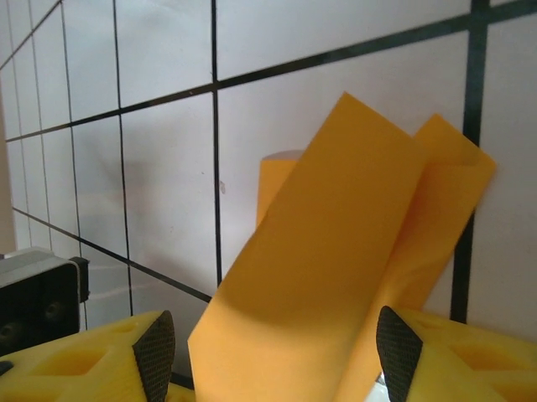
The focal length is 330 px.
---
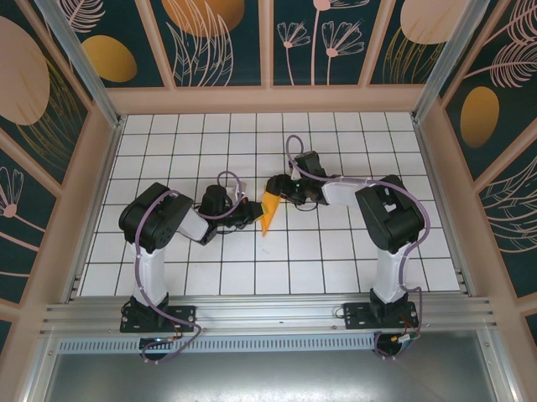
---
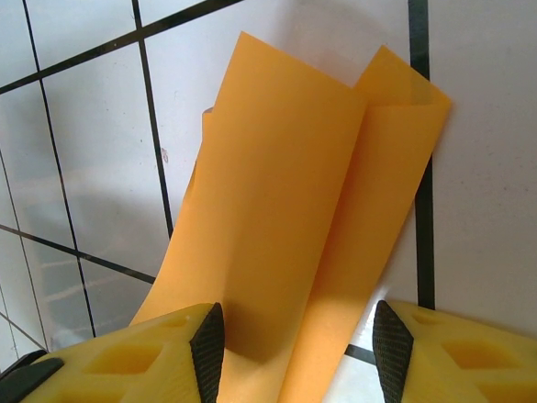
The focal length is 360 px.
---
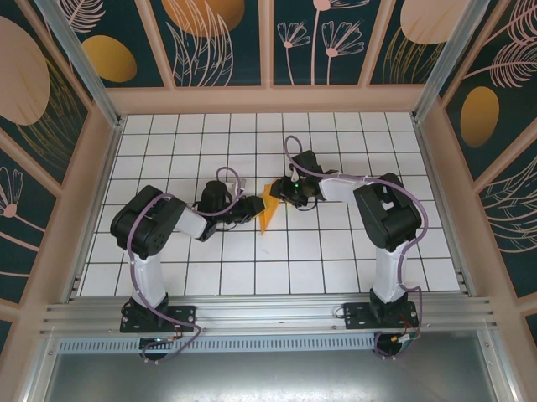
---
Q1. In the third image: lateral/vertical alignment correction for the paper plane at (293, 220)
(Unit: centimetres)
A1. 0.2 left, 2.5 up

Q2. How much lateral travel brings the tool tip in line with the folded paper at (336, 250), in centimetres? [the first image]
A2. 1.6 right

